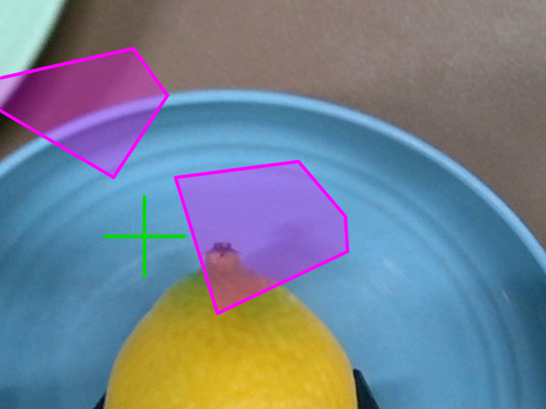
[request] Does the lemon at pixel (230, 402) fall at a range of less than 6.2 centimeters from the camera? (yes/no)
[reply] No
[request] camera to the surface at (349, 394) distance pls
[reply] The surface at (349, 394) sits about 11.6 centimeters away.
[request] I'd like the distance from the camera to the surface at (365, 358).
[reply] Depth: 15.1 centimeters.
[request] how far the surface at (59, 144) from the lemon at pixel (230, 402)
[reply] About 7.7 centimeters.
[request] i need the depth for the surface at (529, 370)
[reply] It's roughly 14.7 centimeters from the lens.
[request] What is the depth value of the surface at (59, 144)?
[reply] The surface at (59, 144) sits about 13.6 centimeters away.
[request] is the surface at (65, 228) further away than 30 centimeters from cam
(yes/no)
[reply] No
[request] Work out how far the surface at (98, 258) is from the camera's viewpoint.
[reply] I'd estimate 14.6 centimeters.
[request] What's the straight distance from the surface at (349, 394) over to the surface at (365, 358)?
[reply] Somewhere around 3.5 centimeters.
